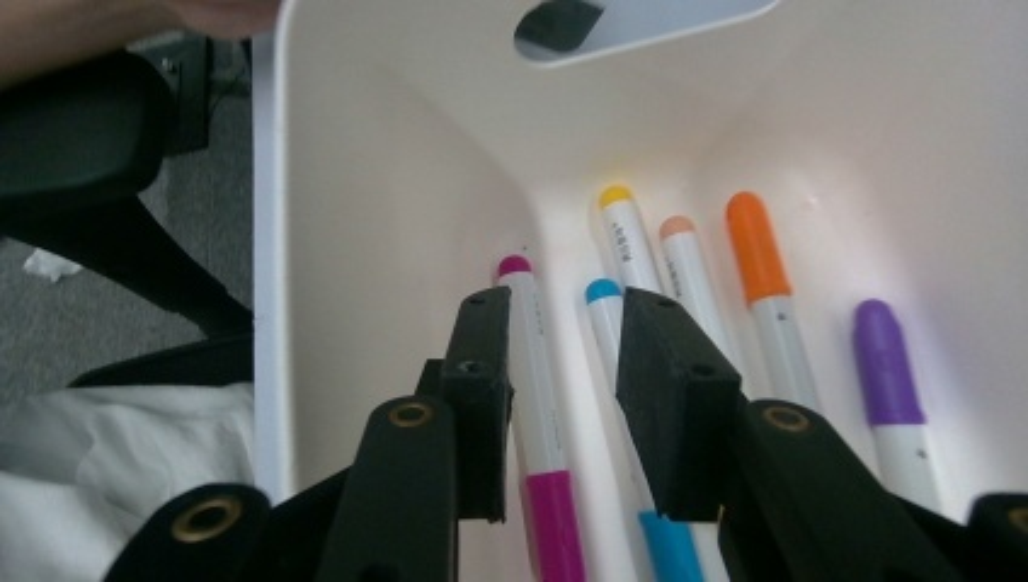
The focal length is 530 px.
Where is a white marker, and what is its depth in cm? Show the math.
Location: (764, 284)
Edges: (750, 309), (789, 299)
Apparent span = sqrt((789 - 750)^2 + (309 - 299)^2) = 40 px
Real span: about 1.4 cm
Depth = focal length * real span / apparent span = 530 * 1.4 / 40 = 18.6 cm
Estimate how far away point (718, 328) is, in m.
0.200
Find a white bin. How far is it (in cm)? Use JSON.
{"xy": [840, 105], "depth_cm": 18.7}
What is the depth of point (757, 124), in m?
0.203
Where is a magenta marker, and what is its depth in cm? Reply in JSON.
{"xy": [537, 425], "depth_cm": 19.6}
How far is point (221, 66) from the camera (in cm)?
118.3
